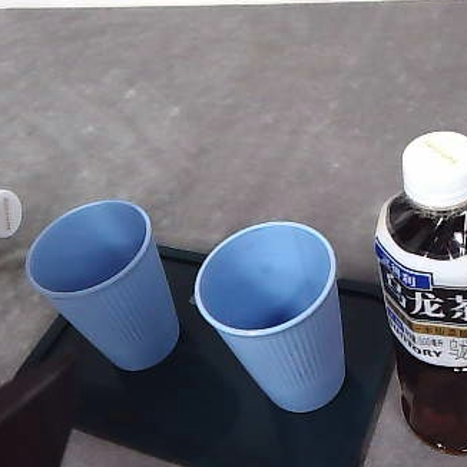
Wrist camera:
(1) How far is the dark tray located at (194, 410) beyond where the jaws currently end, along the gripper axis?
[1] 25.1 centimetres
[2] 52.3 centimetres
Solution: [1] 25.1 centimetres
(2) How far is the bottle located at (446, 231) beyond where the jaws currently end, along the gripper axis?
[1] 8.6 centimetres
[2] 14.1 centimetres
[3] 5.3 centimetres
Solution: [2] 14.1 centimetres
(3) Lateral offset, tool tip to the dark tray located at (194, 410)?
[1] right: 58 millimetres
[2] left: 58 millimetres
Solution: [2] left: 58 millimetres
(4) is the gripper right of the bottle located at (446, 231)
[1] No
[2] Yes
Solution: [1] No
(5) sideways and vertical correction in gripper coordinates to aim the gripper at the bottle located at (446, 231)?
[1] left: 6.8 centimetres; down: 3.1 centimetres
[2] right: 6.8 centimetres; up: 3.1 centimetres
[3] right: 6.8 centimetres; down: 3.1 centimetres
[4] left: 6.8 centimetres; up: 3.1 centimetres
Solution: [3] right: 6.8 centimetres; down: 3.1 centimetres
